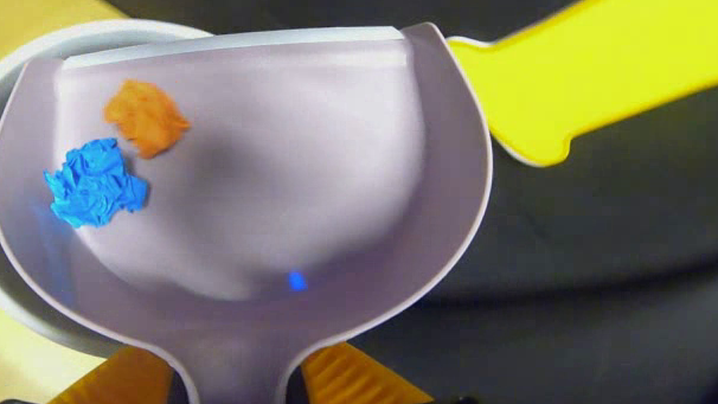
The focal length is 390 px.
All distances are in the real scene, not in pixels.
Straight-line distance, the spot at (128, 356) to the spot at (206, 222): 0.07 m.
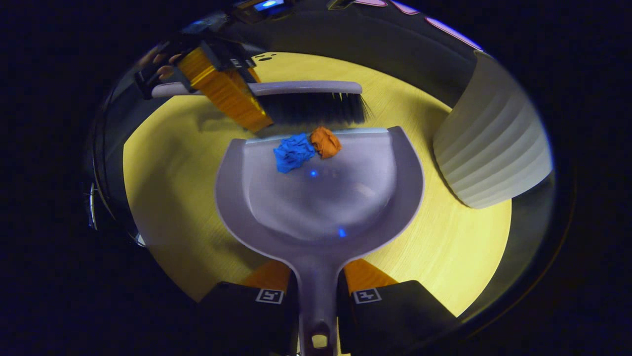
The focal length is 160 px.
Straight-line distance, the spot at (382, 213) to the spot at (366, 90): 0.28 m.
